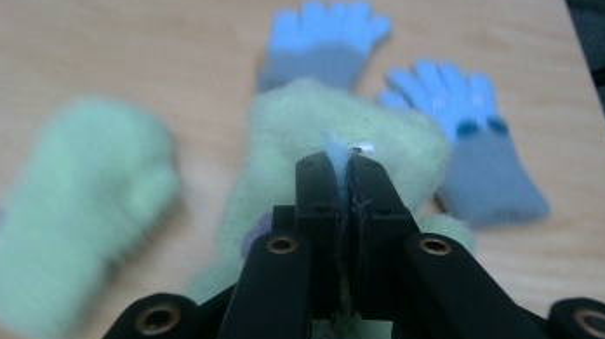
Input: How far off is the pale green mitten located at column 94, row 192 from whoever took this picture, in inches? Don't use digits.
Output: Seven inches
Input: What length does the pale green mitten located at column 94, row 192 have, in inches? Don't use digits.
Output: Four inches
